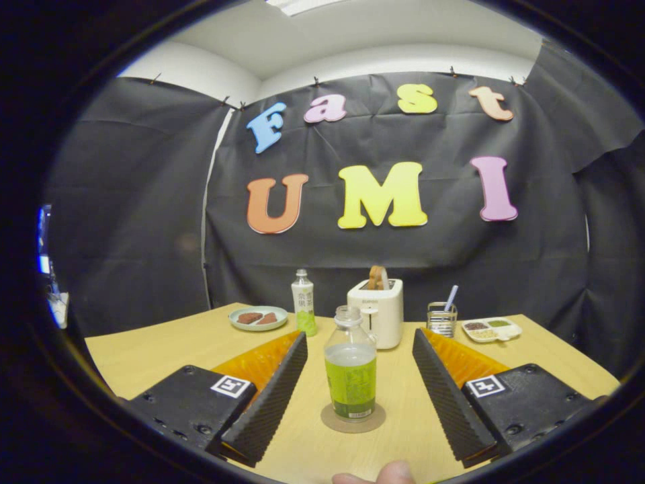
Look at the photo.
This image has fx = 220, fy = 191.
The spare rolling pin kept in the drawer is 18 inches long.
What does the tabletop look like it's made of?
Light-coloured wood or wood laminate
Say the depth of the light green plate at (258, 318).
I'd estimate 692 millimeters.
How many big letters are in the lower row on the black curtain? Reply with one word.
Three
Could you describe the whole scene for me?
A pale table stands in front of black curtains decorated with colourful letters spelling "Fast UMI". On it are a white toaster, bottles with green labels, a plate of brownish food, a wire holder and a divided dish. Two black and orange gripper jaws reach in from either side, and a bit of a person's hand shows at the bottom.
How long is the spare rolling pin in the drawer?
18 inches
